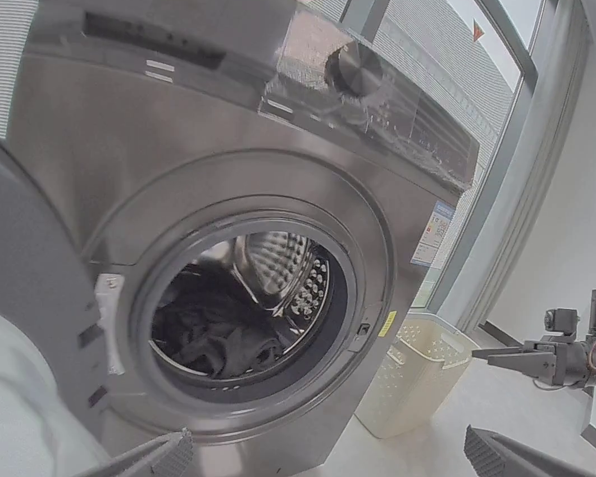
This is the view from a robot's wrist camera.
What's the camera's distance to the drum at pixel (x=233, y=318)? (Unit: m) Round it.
That's 0.53 m.
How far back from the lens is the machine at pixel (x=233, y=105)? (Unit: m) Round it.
Looks like 0.25 m.
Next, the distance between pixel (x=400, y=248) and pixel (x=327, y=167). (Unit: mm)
Approximately 185 mm.
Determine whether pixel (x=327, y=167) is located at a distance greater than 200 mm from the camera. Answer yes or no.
Yes.
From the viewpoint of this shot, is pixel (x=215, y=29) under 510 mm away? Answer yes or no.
Yes.
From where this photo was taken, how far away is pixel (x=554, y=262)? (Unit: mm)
It's roughly 1814 mm from the lens.
